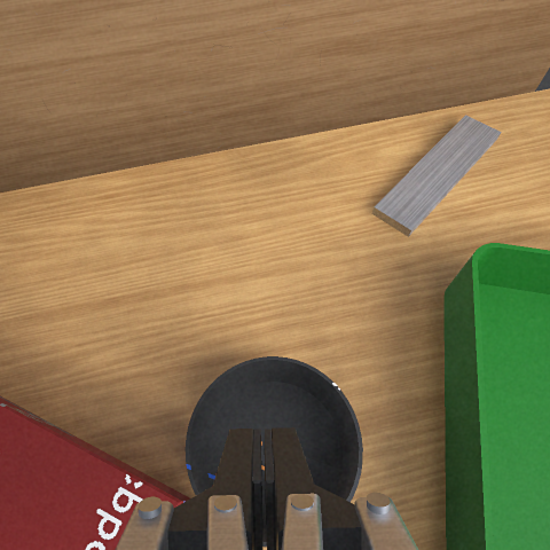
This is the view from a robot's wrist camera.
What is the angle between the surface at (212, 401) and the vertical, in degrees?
6
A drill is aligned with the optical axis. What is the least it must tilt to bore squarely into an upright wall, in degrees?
60
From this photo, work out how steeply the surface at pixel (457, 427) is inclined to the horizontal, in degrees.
90
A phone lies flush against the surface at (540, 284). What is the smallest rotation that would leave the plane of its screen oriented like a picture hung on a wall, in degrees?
0
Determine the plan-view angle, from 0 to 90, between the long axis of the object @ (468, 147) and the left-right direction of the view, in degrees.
48
